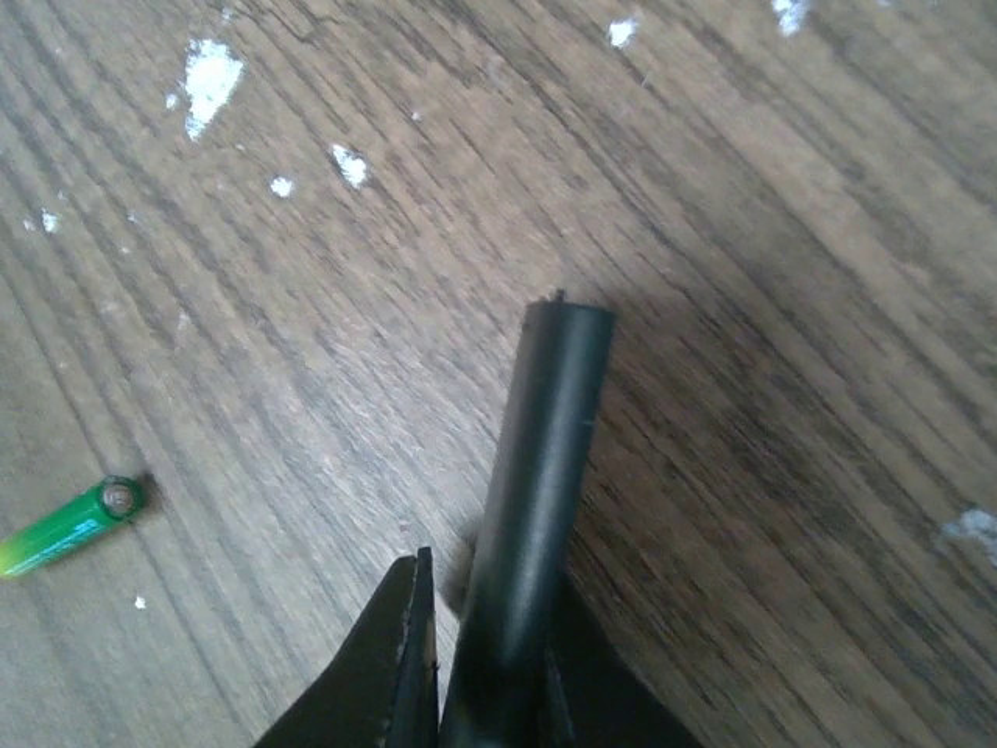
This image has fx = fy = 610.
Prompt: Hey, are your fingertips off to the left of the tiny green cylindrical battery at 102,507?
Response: no

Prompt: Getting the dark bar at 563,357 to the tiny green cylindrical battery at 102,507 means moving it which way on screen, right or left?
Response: left

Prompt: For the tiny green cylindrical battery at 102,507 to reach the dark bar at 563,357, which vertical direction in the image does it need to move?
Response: up

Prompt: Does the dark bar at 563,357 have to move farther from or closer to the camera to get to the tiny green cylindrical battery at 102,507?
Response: farther

